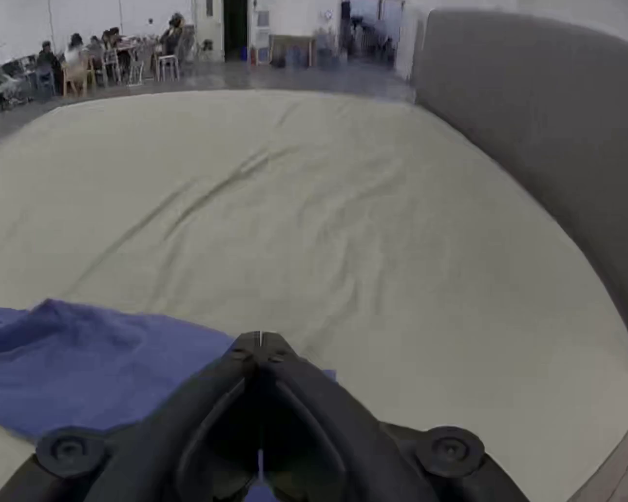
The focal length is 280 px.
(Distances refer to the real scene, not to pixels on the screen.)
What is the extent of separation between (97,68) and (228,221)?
6000 millimetres

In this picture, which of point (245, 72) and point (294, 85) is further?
point (245, 72)

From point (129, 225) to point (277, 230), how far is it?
0.769 feet

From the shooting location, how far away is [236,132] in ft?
2.204

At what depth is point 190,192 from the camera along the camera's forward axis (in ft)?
1.475

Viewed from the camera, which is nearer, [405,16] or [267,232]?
[267,232]

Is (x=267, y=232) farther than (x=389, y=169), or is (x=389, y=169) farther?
(x=389, y=169)

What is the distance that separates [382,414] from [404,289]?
6.56 inches

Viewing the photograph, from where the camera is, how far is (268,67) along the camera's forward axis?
17.315ft

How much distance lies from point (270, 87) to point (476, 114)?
12.456 feet

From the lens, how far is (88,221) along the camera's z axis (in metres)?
0.354

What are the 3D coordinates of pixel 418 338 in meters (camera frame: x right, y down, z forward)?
(0.125, 0.103, 0.306)

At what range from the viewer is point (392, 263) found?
388 mm

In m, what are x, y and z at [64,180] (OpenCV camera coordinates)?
(-0.552, -0.147, 0.431)

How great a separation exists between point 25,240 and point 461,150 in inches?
45.31

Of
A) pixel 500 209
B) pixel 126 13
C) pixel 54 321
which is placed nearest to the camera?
pixel 54 321

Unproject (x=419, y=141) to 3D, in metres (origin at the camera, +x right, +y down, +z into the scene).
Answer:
(0.342, -0.327, 0.792)

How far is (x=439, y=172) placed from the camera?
645 millimetres

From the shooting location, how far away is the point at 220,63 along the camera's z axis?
5.520m

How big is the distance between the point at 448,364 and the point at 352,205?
30.0 cm

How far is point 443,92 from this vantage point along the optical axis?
998 mm

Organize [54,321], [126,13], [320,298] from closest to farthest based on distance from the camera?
[54,321]
[320,298]
[126,13]

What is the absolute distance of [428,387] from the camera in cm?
26.3
